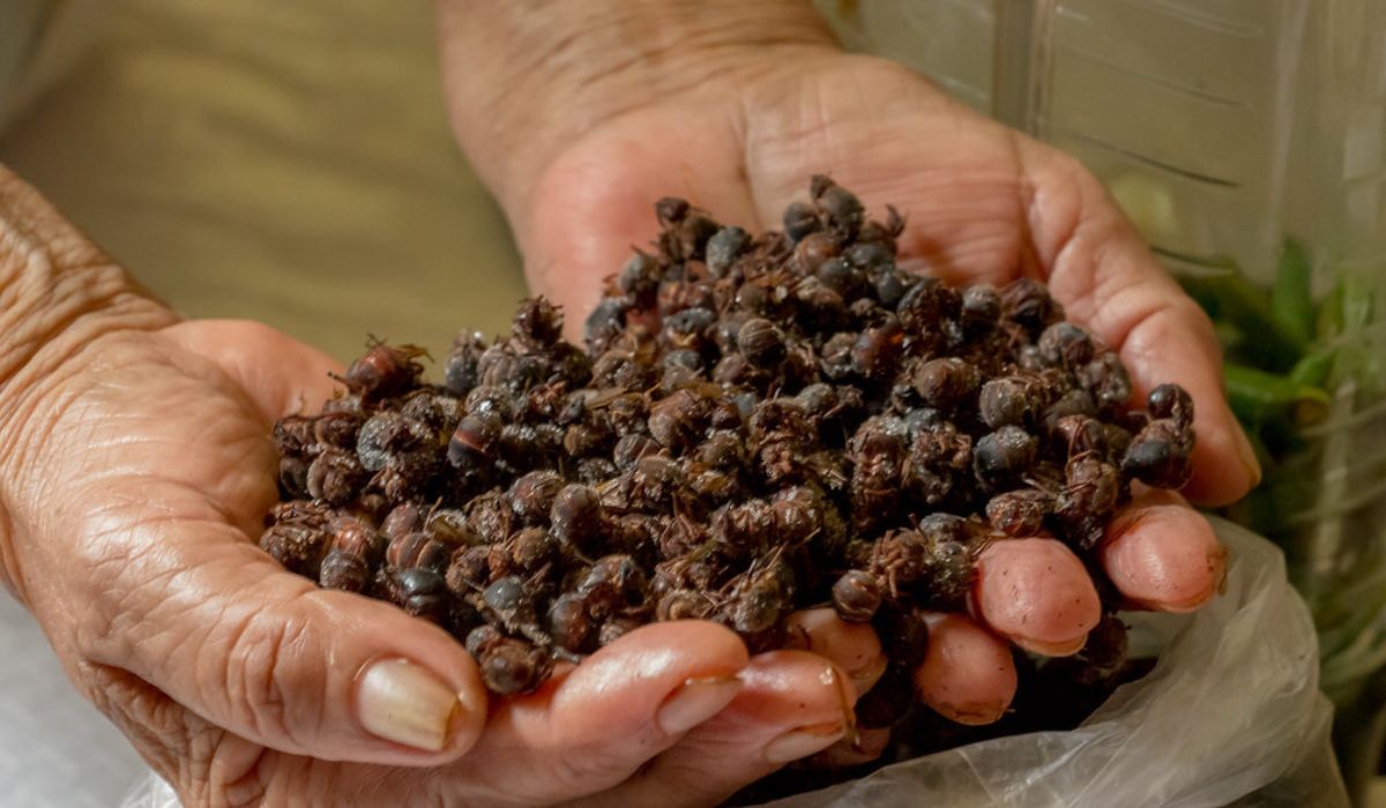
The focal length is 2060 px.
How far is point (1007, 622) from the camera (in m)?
0.312
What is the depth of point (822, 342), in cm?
35.7
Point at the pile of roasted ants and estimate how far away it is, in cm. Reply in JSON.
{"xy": [725, 454], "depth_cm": 31.8}
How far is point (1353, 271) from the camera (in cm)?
45.2
